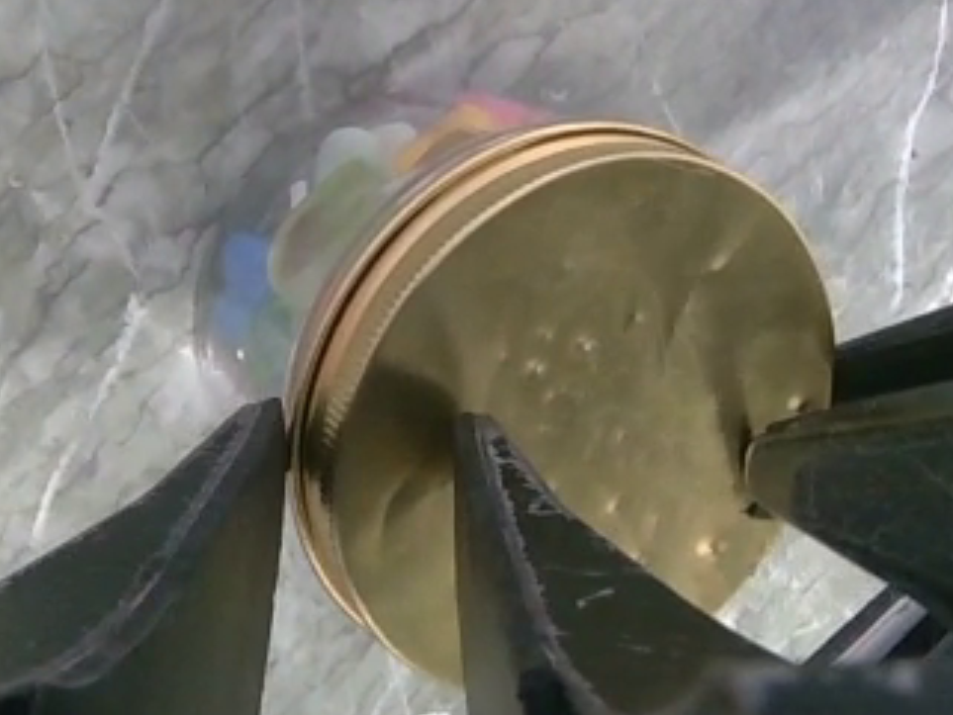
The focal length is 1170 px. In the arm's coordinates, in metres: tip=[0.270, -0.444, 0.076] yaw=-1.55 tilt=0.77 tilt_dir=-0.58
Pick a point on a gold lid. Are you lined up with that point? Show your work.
Gold lid: pixel (583, 283)
Spot straight below the gripper: (365, 436)
Offset right in the picture: about 0.028 m
Offset up in the picture: about 0.019 m
Picture right, in the arm's axes = (cos(yaw), sin(yaw)) = (cos(-1.55), sin(-1.55)) = (0.021, -1.000)
Picture up, in the arm's axes = (-sin(yaw), cos(yaw)) = (1.000, 0.021)
Move = offset right * picture right + offset up * picture up = 0.028 * (0.021, -1.000) + 0.019 * (1.000, 0.021) = (0.020, -0.028) m
Target = tip + move = (0.270, -0.444) + (0.020, -0.028) = (0.290, -0.472) m
Length of the move = sqrt(0.020^2 + (-0.028)^2) = 0.034 m
Lined up (within 0.02 m)? 0.034 >= 0.02, so no
